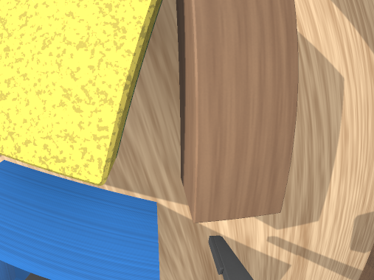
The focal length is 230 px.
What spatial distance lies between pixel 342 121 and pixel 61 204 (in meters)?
0.195

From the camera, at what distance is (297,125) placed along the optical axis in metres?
0.140

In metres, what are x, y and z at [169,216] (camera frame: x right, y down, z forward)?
(-0.011, 0.051, 0.143)

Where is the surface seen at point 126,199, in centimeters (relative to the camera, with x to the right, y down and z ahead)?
(-3.6, 3.6, 13.0)

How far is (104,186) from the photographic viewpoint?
0.131m

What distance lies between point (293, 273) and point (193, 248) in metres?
0.121

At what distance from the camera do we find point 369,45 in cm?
13.3

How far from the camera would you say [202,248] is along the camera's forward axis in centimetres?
15.5

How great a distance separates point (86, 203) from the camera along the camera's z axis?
111mm

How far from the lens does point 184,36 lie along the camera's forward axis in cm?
9.3

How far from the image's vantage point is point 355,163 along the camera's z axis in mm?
159

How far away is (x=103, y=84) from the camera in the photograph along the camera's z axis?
82 mm

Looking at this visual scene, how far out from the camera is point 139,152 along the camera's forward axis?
129 millimetres

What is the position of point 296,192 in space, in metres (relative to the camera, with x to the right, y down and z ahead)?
(0.083, 0.037, 0.154)
